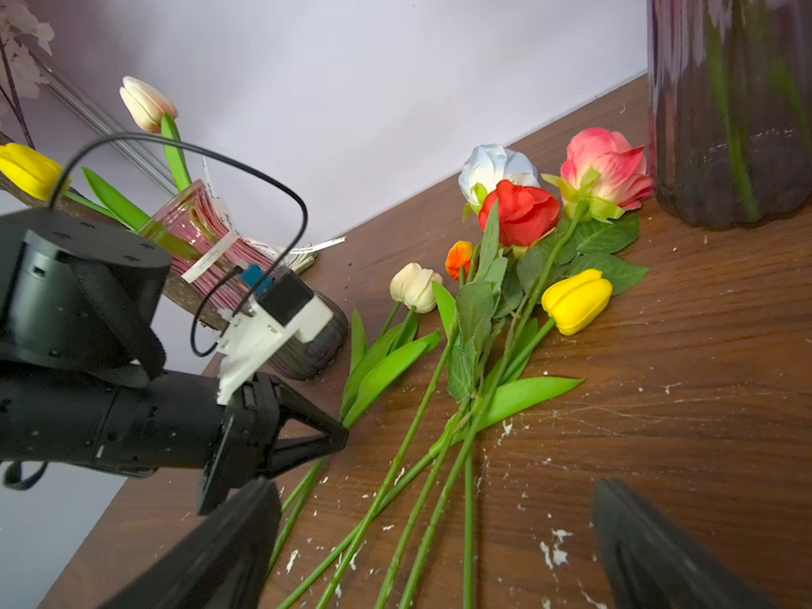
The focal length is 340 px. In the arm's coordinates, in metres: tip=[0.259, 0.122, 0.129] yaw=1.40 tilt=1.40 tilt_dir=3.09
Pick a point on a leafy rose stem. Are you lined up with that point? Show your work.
Leafy rose stem: at (423, 404)
Going straight down, the gripper lands at: (572, 604)
Gap right in the picture ≈ -0.065 m
Gap up in the picture ≈ 0.115 m
Picture right, in the arm's axes = (cos(yaw), sin(yaw)) = (cos(1.40), sin(1.40)) = (0.170, 0.985)
Picture up, in the arm's axes = (-sin(yaw), cos(yaw)) = (-0.985, 0.170)
Move = gap right × picture right + gap up × picture up = -0.065 × (0.170, 0.985) + 0.115 × (-0.985, 0.170) = (-0.124, -0.044) m
Target = tip + move = (0.259, 0.122) + (-0.124, -0.044) = (0.135, 0.078) m
Distance to move = √((-0.124)² + (-0.044)²) = 0.132 m
Lined up (within 0.02 m)? 0.132 ≥ 0.02, so no
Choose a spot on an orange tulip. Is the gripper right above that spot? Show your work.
Orange tulip: at (461, 255)
Going straight down, the gripper lands at: (572, 604)
Gap right in the picture ≈ -0.009 m
Gap up in the picture ≈ 0.243 m
Picture right, in the arm's axes = (cos(yaw), sin(yaw)) = (cos(1.40), sin(1.40)) = (0.170, 0.985)
Picture up, in the arm's axes = (-sin(yaw), cos(yaw)) = (-0.985, 0.170)
Move = gap right × picture right + gap up × picture up = -0.009 × (0.170, 0.985) + 0.243 × (-0.985, 0.170) = (-0.241, 0.032) m
Target = tip + move = (0.259, 0.122) + (-0.241, 0.032) = (0.018, 0.154) m
Distance to move = √((-0.241)² + 0.032²) = 0.243 m
Lined up (within 0.02 m)? 0.243 ≥ 0.02, so no
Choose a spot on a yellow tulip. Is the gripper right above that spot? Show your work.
Yellow tulip: at (575, 299)
Going straight down, the gripper lands at: (572, 604)
Gap right in the picture ≈ 0.060 m
Gap up in the picture ≈ 0.135 m
Picture right, in the arm's axes = (cos(yaw), sin(yaw)) = (cos(1.40), sin(1.40)) = (0.170, 0.985)
Picture up, in the arm's axes = (-sin(yaw), cos(yaw)) = (-0.985, 0.170)
Move = gap right × picture right + gap up × picture up = 0.060 × (0.170, 0.985) + 0.135 × (-0.985, 0.170) = (-0.123, 0.082) m
Target = tip + move = (0.259, 0.122) + (-0.123, 0.082) = (0.136, 0.204) m
Distance to move = √((-0.123)² + 0.082²) = 0.148 m
Lined up (within 0.02 m)? 0.148 ≥ 0.02, so no
